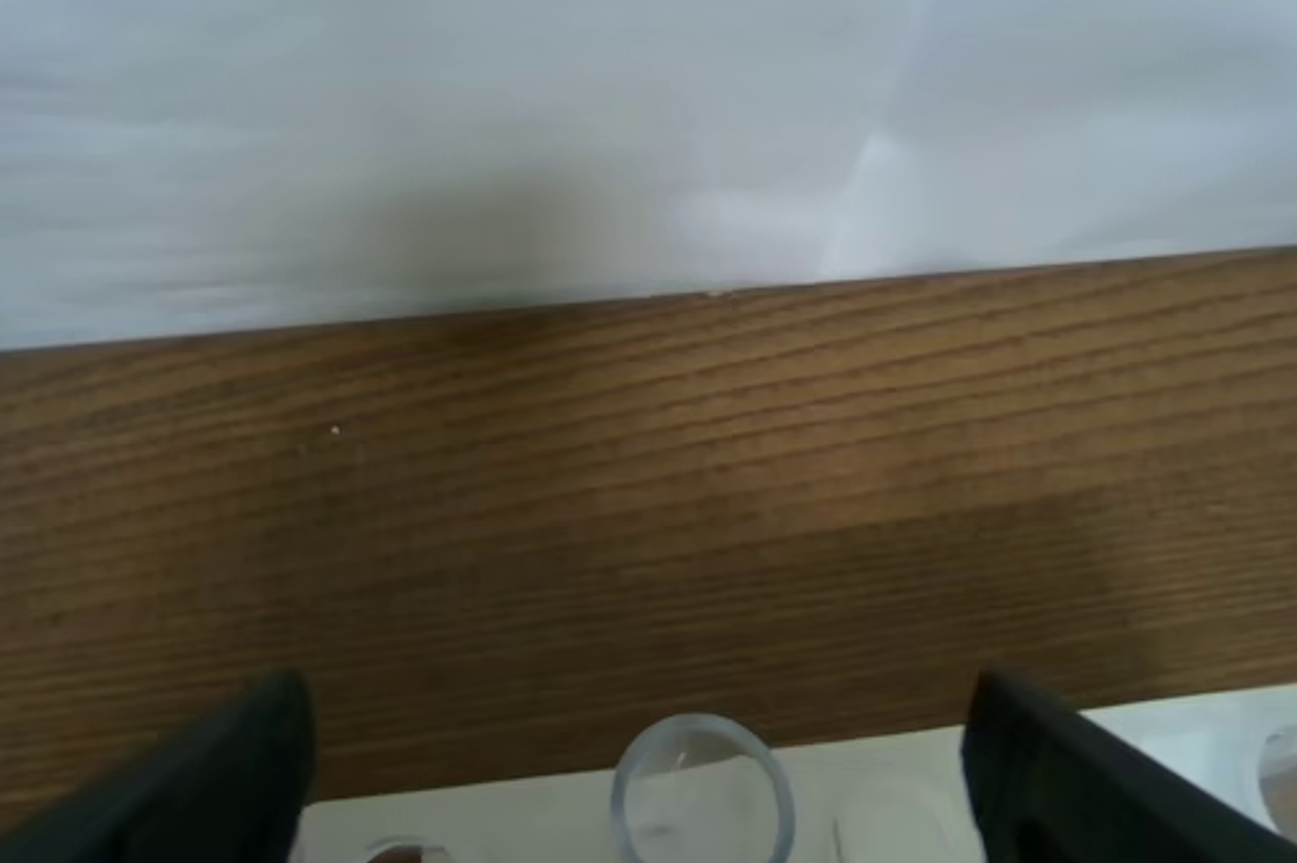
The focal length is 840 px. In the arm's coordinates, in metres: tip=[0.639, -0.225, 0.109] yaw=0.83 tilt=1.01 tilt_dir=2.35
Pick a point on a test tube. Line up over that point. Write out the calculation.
Test tube: pixel (702, 792)
Spot straight below the gripper: (623, 811)
Offset right in the image ≈ 0.017 m
Offset up in the image ≈ 0.005 m
Image right, in the arm's axes = (cos(yaw), sin(yaw)) = (cos(0.83), sin(0.83)) = (0.675, 0.738)
Image up, in the arm's axes = (-sin(yaw), cos(yaw)) = (-0.738, 0.675)
Move = offset right × image right + offset up × image up = 0.017 × (0.675, 0.738) + 0.005 × (-0.738, 0.675) = (0.008, 0.016) m
New position = tip + move = (0.639, -0.225) + (0.008, 0.016) = (0.647, -0.209) m
Distance to move = √(0.008² + 0.016²) = 0.018 m
Lined up before the move (within 0.02 m)? 0.018 < 0.02, so yes
